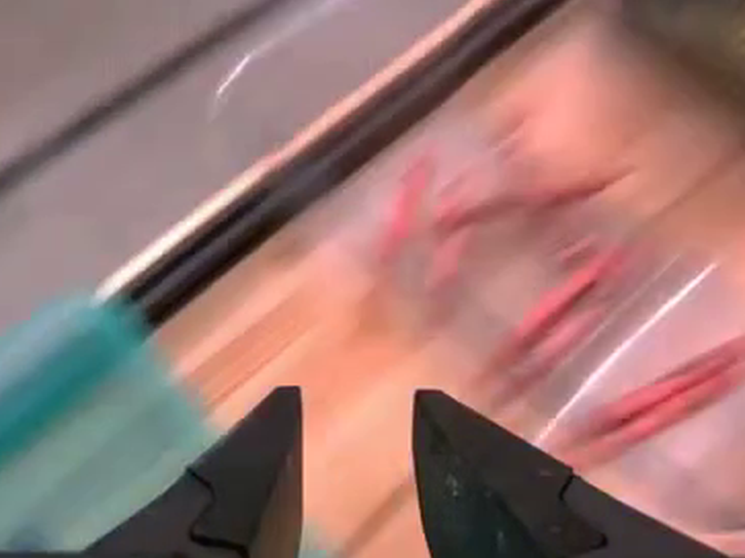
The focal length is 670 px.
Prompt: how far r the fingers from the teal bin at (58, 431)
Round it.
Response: Around 23cm

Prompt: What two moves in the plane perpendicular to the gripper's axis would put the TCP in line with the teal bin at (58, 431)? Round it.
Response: Left: 12cm / down: 10cm

